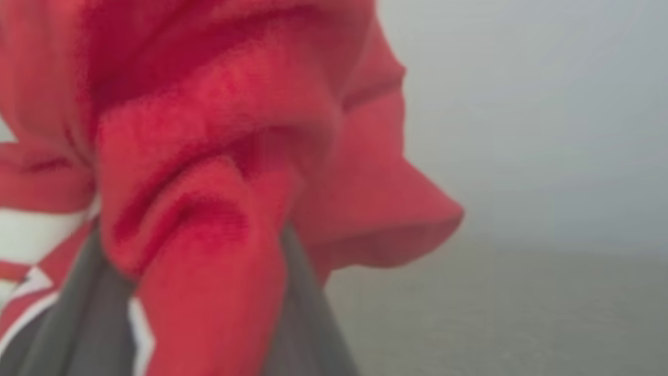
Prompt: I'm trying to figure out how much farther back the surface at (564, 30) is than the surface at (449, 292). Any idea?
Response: roughly 4.7 inches

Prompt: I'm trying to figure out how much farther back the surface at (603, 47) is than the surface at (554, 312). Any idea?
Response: roughly 5.1 inches

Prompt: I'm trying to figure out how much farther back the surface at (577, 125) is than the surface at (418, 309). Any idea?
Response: roughly 8.1 inches

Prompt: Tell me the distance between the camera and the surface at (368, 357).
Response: roughly 14.0 inches

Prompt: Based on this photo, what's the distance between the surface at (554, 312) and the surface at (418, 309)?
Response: roughly 3.9 inches

